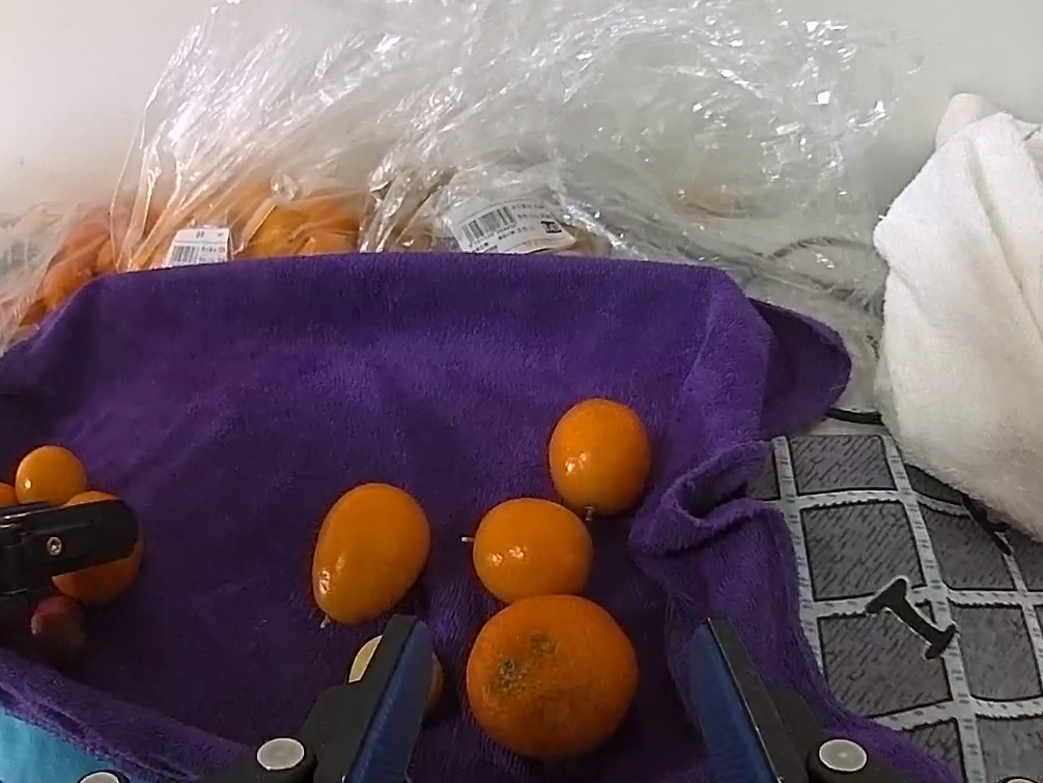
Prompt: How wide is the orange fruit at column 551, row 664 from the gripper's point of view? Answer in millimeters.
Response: To grasp the orange fruit at column 551, row 664, the gripper must open about 41 mm.

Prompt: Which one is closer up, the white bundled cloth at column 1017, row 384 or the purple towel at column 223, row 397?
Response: Between the purple towel at column 223, row 397 and the white bundled cloth at column 1017, row 384, the nearer to the camera turns out to be the white bundled cloth.

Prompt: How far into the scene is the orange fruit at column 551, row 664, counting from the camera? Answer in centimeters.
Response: The orange fruit at column 551, row 664 appears at a camera distance of 14.0 cm.

